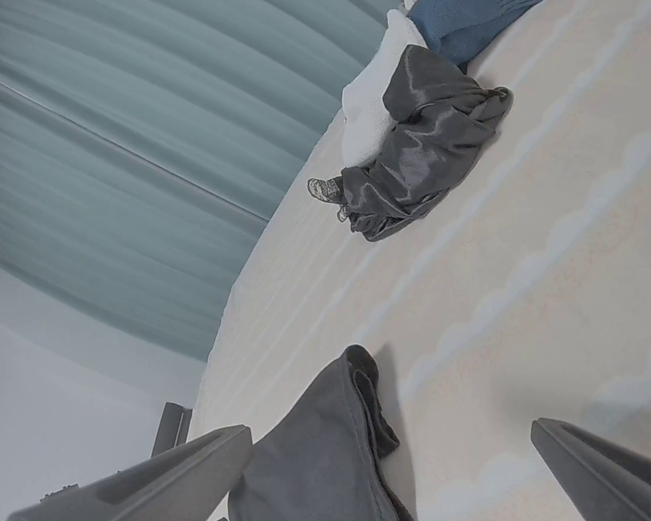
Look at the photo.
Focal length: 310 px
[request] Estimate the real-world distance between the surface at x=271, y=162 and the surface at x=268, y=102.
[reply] 0.31 meters
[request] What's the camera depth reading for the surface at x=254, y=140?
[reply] 1.55 meters
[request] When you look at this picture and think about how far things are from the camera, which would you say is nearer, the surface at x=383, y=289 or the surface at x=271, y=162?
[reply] the surface at x=383, y=289
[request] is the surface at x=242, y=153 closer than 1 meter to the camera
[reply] no
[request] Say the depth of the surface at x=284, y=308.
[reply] 0.53 meters
